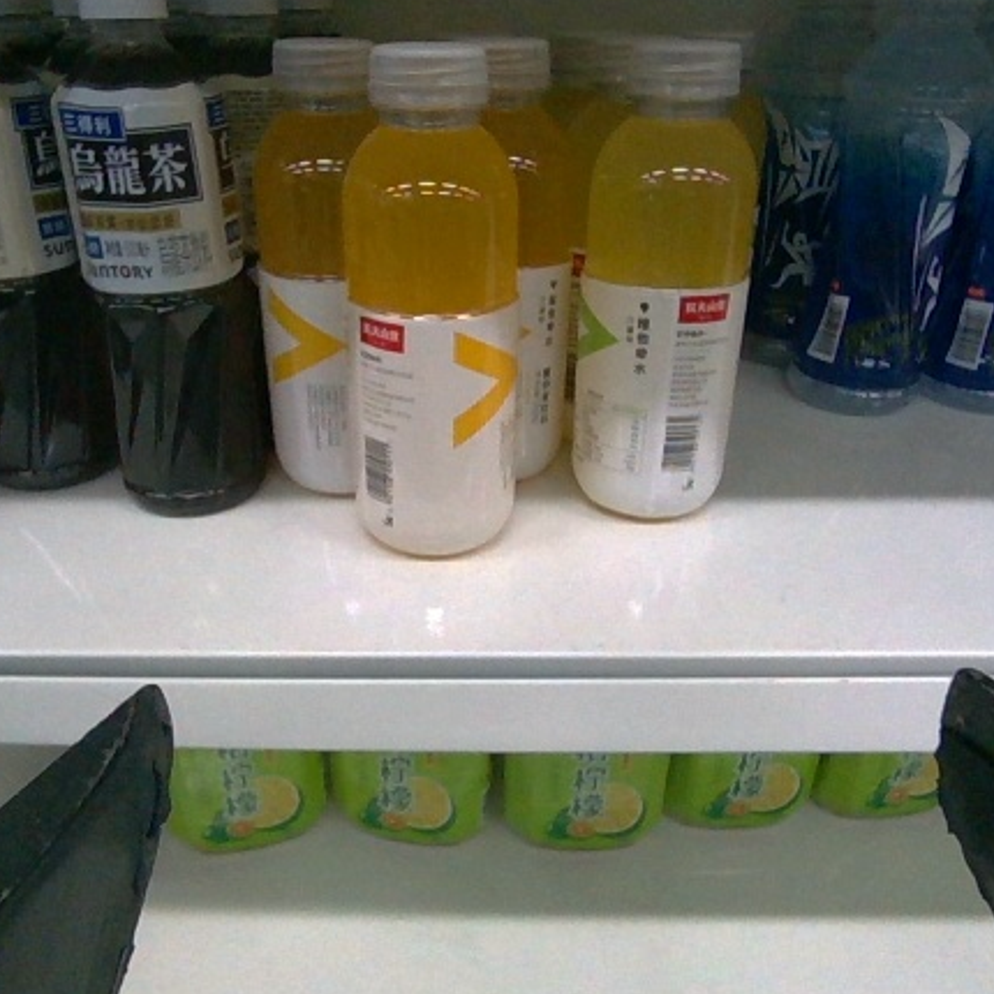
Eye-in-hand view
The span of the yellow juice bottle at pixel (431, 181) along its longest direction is 18.2 cm.
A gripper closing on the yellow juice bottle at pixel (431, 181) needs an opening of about 5.9 cm.
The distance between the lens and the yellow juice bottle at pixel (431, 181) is 30.8 cm.
